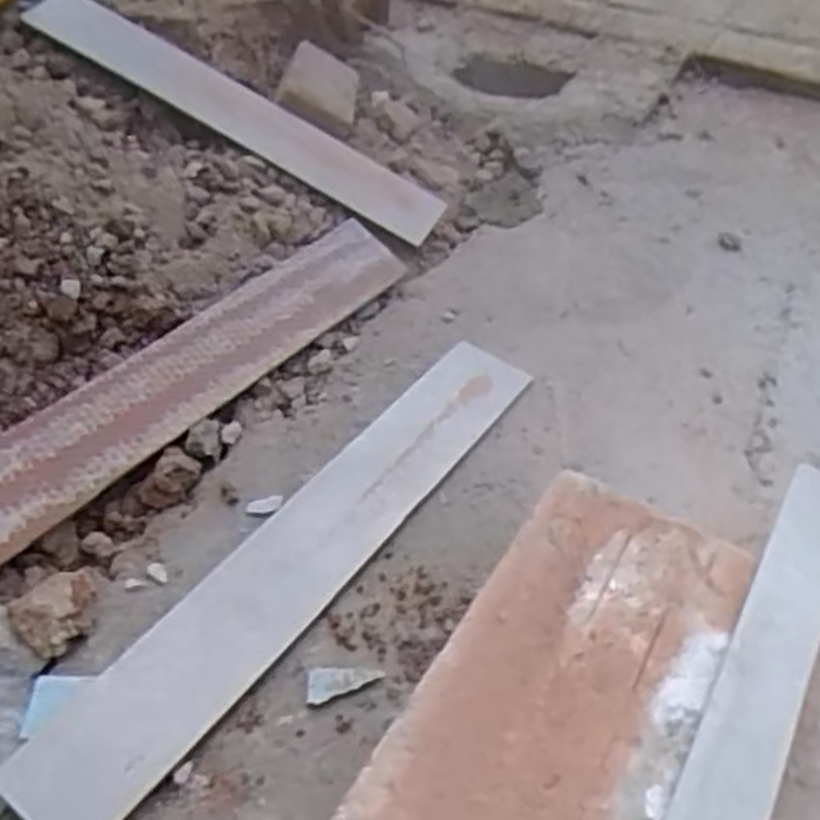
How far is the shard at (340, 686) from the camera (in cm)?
69.6
